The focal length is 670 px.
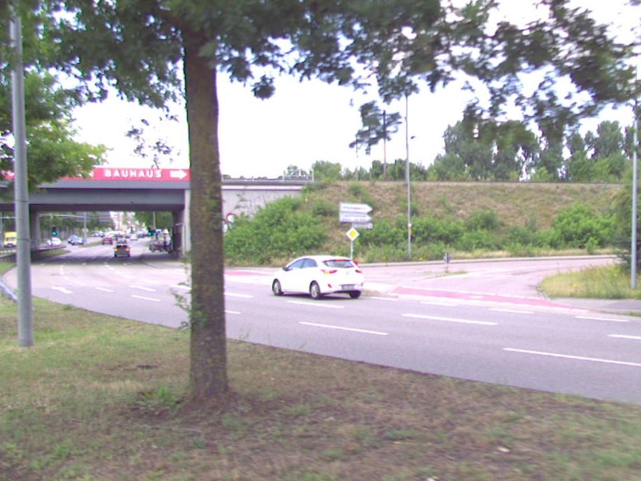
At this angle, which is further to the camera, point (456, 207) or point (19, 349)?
point (456, 207)

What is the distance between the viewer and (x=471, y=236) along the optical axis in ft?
179

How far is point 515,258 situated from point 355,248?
1211 centimetres

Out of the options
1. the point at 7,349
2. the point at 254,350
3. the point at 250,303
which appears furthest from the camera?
the point at 250,303

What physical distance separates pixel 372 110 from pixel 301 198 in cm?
5631

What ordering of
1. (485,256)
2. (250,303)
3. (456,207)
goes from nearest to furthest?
(250,303) → (485,256) → (456,207)

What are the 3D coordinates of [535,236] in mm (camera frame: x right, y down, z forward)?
(18282, -392, 55349)

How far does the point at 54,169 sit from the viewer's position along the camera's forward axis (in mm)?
13816

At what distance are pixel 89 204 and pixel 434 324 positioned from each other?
49555 mm

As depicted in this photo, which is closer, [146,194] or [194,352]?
[194,352]

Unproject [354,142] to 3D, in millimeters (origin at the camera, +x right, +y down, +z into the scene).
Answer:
(202, -534, 3817)

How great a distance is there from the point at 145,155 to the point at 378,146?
5200 millimetres

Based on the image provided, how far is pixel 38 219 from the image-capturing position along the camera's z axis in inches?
3336

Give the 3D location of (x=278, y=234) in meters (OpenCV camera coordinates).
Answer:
(-3.01, -0.50, 52.77)

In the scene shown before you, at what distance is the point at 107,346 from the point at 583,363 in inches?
294

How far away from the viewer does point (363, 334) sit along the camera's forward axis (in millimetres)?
14110

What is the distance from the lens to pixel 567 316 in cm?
1875

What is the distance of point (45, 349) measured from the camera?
451 inches

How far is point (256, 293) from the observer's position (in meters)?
30.3

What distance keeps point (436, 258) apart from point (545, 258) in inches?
350

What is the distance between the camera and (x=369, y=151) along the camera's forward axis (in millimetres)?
3771

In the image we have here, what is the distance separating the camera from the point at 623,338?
43.0ft
